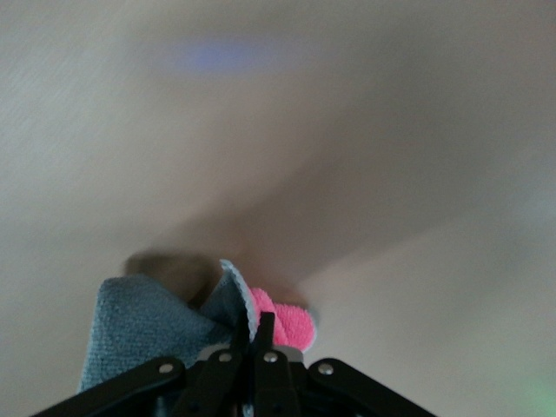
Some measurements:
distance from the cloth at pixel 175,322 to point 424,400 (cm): 22.2
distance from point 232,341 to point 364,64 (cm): 13.0
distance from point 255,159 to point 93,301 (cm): 11.2
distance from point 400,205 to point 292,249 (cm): 6.3
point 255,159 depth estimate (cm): 15.7
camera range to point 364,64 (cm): 14.8
